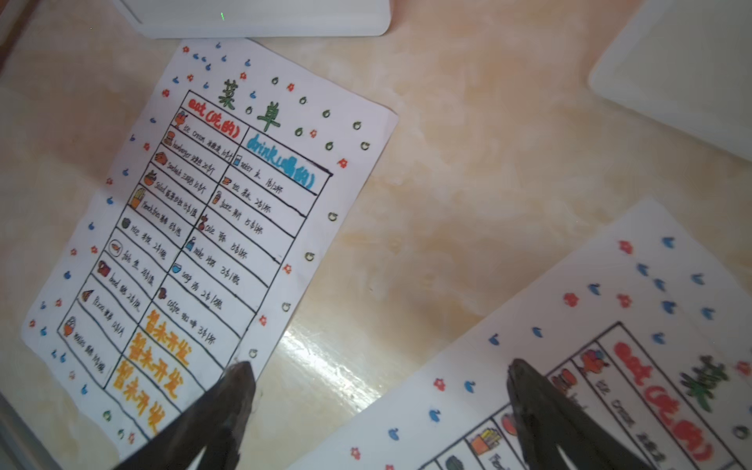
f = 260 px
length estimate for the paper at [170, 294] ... 29.5 centimetres
